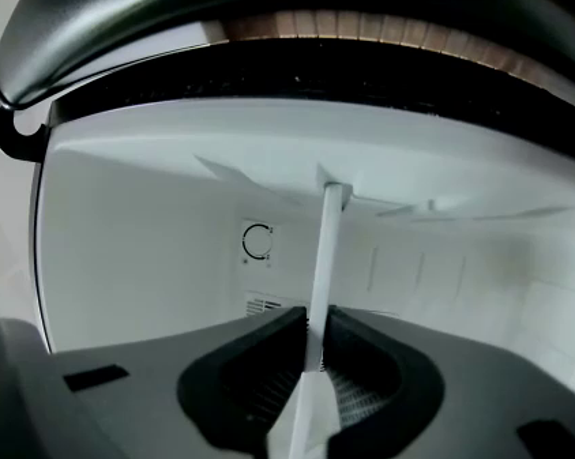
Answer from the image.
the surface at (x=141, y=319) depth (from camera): 31 cm
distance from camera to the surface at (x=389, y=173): 6 cm
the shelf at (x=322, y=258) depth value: 9 cm
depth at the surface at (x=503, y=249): 18 cm
